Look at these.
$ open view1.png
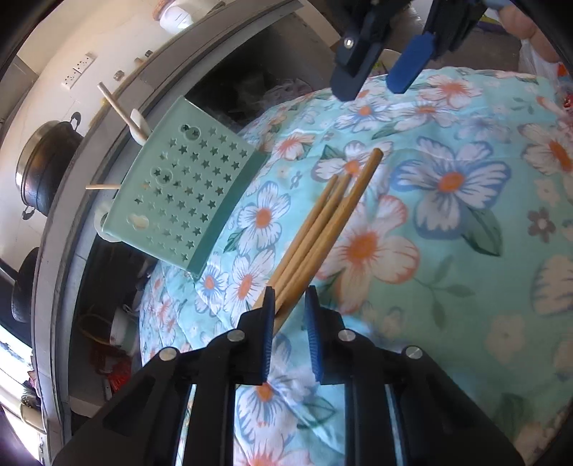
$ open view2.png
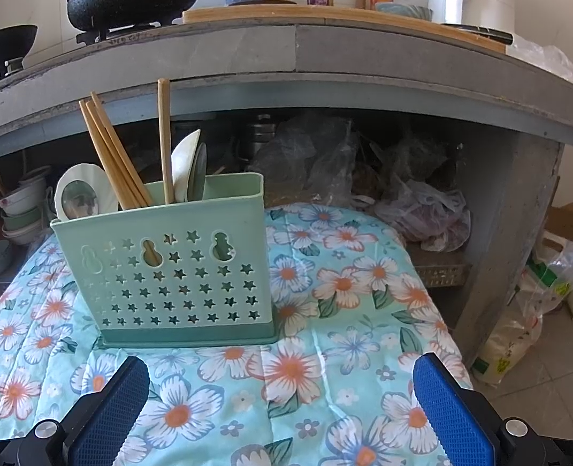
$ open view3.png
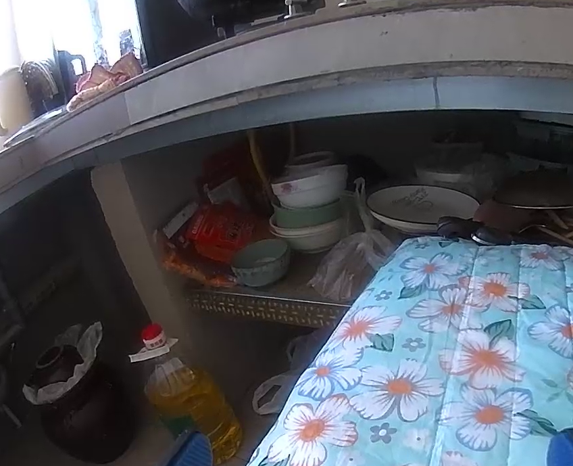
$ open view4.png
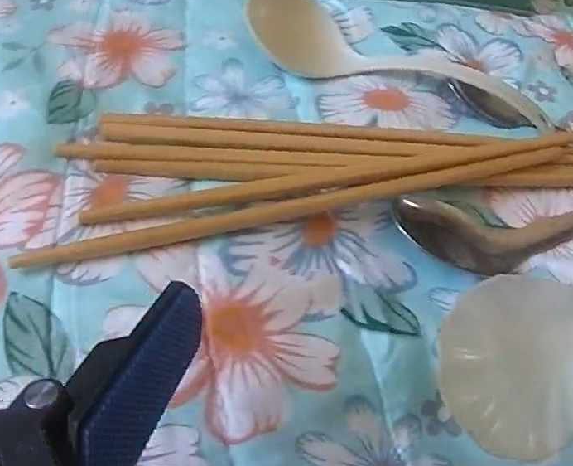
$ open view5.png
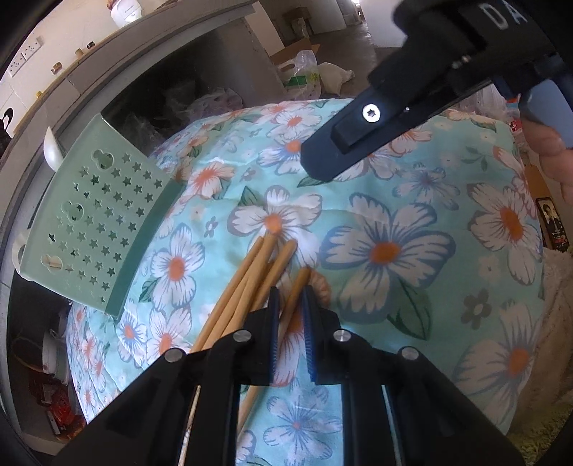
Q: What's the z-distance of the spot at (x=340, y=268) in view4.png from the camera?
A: The camera is 18.1 centimetres from the spot at (x=340, y=268) in view4.png.
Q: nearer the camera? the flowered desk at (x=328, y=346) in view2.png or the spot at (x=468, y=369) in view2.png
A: The flowered desk at (x=328, y=346) in view2.png, I think.
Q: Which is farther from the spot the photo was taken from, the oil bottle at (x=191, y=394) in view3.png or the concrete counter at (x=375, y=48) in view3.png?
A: It's the oil bottle.
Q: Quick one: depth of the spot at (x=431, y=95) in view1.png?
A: It's about 13.7 centimetres away.
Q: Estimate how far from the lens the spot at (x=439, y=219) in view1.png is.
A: I'd say 9.2 centimetres.
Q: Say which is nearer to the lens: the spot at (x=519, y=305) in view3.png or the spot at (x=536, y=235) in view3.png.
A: That's the spot at (x=519, y=305) in view3.png.
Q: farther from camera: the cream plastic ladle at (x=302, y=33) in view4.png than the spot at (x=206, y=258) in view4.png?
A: yep
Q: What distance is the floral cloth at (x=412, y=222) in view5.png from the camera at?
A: Somewhere near 11.3 centimetres.
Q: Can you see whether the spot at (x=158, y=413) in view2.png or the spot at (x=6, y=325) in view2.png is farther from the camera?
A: I'd go with the spot at (x=6, y=325) in view2.png.
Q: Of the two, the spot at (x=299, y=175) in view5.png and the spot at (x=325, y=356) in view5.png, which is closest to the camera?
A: That would be the spot at (x=325, y=356) in view5.png.
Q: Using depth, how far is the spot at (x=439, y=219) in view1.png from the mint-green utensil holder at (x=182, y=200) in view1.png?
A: Just about 24.4 centimetres.
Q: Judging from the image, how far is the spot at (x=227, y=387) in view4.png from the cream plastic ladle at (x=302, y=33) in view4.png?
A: Around 17.8 centimetres.
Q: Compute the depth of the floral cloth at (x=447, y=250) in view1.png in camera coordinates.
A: I'd say 8.3 centimetres.
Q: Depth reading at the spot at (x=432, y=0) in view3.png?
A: 31.5 centimetres or so.
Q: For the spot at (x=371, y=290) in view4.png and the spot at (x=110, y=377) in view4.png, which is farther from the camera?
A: The spot at (x=371, y=290) in view4.png sits farther back.
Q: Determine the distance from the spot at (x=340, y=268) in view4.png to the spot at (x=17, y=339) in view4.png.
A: approx 11.4 centimetres
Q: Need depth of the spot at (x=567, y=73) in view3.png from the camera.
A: That's 27.7 centimetres.
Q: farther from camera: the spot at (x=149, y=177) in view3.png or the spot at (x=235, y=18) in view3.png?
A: The spot at (x=149, y=177) in view3.png, I'd say.
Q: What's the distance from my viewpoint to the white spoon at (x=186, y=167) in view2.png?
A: 21.5 centimetres or so.
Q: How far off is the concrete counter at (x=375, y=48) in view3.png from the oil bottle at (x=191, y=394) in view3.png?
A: They're about 71.1 centimetres apart.
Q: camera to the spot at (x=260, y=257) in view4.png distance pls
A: It's about 17.4 centimetres away.
